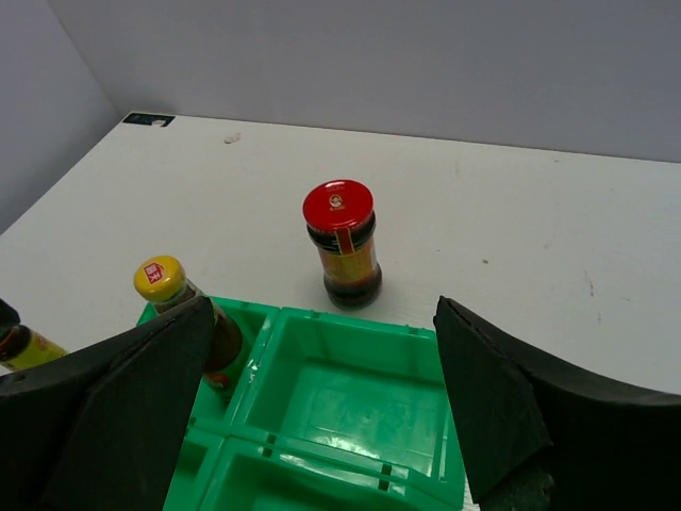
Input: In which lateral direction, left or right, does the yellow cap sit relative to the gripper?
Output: left
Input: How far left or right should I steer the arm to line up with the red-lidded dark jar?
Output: right: 3 mm
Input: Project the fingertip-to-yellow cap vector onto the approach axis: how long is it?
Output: roughly 87 mm
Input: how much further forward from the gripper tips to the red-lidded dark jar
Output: roughly 190 mm
